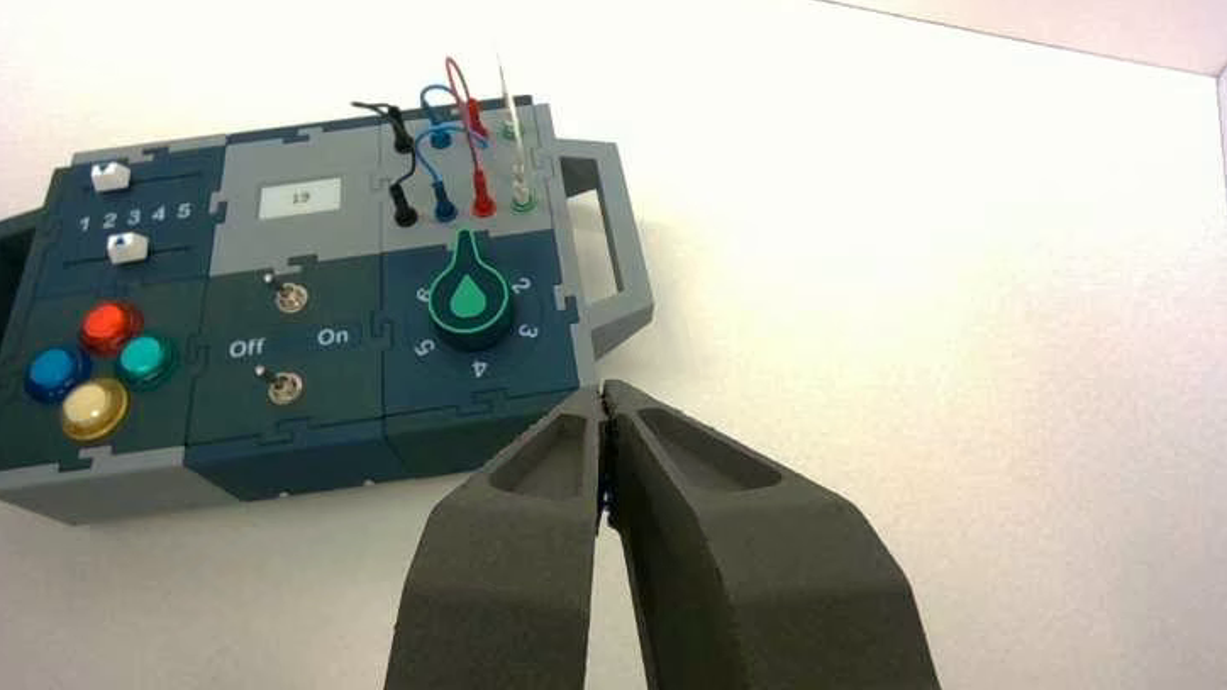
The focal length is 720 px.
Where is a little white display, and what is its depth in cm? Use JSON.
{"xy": [299, 197], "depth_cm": 43.8}
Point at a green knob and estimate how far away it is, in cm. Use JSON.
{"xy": [470, 306], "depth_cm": 36.7}
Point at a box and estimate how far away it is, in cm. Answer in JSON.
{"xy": [102, 495], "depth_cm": 37.5}
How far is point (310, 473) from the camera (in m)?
0.384
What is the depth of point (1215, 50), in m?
0.544
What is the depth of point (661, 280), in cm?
48.5
